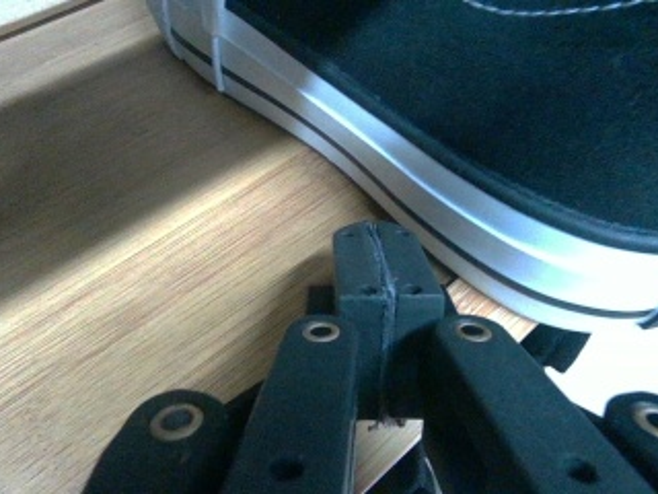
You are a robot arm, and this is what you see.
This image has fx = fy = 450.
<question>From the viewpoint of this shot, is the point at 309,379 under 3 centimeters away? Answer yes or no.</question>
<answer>No.</answer>
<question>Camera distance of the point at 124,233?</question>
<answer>12.6 centimeters.</answer>
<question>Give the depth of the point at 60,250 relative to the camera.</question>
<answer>12.4 centimeters.</answer>
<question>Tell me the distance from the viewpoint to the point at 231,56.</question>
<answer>14.4 centimeters.</answer>
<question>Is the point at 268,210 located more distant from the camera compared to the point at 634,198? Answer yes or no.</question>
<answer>Yes.</answer>
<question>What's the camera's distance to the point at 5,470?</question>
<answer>9.3 centimeters.</answer>
